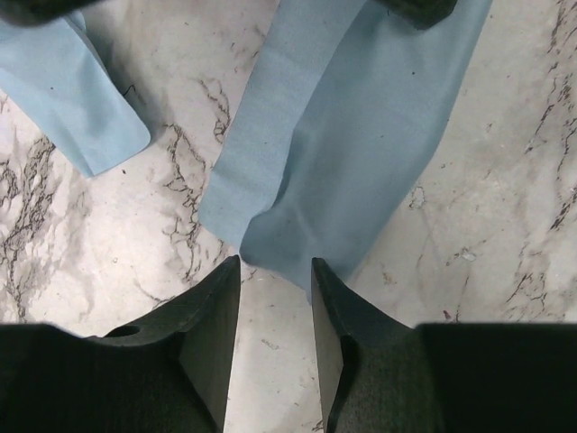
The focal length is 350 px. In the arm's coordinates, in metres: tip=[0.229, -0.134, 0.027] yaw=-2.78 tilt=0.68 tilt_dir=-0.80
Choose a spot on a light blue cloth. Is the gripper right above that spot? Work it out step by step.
Light blue cloth: at (349, 98)
Spot straight below the gripper: (285, 255)
Gap right in the image ≈ 0.027 m
Gap up in the image ≈ 0.067 m
Image right, in the arm's axes = (cos(yaw), sin(yaw)) = (cos(-2.78), sin(-2.78)) = (-0.935, -0.354)
Image up, in the arm's axes = (-sin(yaw), cos(yaw)) = (0.354, -0.935)
Move = gap right * image right + gap up * image up = 0.027 * (-0.935, -0.354) + 0.067 * (0.354, -0.935) = (-0.002, -0.072) m
Target = tip + move = (0.229, -0.134) + (-0.002, -0.072) = (0.227, -0.206) m
Length of the move = sqrt((-0.002)^2 + (-0.072)^2) = 0.072 m
Lined up (within 0.02 m)? 0.072 >= 0.02, so no
